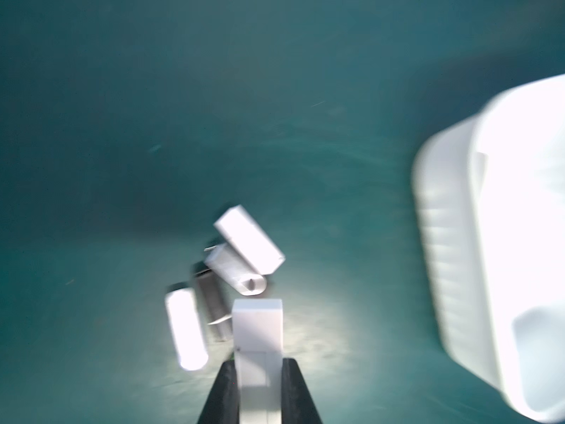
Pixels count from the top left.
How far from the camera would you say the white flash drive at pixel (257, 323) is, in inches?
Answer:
Close to 3.2in.
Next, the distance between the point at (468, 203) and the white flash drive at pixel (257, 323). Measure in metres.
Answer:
It comes to 0.172m.
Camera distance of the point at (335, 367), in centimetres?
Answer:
Roughly 21.8cm from the viewpoint.
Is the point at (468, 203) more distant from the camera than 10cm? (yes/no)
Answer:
Yes
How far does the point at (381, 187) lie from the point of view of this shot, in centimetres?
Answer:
Looks like 22.3cm.
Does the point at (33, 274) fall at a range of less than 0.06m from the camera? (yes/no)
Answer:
No
